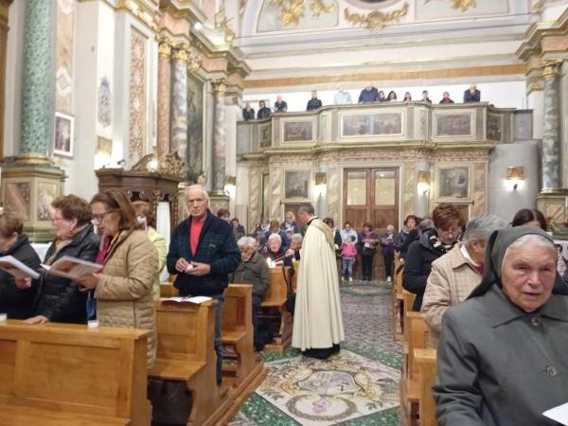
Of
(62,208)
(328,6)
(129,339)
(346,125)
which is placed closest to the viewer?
(129,339)

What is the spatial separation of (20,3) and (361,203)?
39.8ft

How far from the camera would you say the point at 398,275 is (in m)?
8.13

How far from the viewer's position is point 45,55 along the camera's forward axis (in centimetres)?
785

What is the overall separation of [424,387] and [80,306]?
7.56 ft

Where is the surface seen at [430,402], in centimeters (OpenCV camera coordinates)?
(73, 95, 248)

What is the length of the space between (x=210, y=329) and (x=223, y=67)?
537 inches

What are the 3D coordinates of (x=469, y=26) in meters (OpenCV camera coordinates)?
(7.04, -7.12, 18.88)

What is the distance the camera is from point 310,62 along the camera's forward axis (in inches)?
793

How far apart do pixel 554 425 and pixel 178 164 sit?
10.5m

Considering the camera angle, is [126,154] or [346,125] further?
[346,125]

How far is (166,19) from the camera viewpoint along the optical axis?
41.3 ft

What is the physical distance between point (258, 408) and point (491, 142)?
1436cm

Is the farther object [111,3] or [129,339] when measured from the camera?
[111,3]

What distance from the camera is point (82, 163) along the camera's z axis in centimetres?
916

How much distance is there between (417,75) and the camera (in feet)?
61.9

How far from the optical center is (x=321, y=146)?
17047 mm

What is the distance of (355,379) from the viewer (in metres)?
5.36

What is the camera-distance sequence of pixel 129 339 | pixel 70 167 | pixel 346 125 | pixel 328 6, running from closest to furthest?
1. pixel 129 339
2. pixel 70 167
3. pixel 346 125
4. pixel 328 6

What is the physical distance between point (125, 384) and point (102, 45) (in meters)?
8.12

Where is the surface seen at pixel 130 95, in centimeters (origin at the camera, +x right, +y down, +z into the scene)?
(-322, -247, 1038)

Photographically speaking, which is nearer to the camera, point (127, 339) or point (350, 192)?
point (127, 339)

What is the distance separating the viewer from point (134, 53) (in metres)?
10.5
